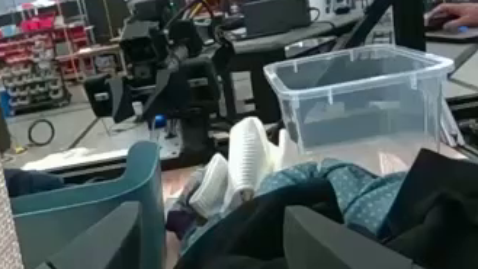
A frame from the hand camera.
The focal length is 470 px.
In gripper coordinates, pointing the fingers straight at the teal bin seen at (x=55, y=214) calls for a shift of 10.9 centimetres left and 13.9 centimetres down.
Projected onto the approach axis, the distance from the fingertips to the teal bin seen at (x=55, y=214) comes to 25.7 centimetres.
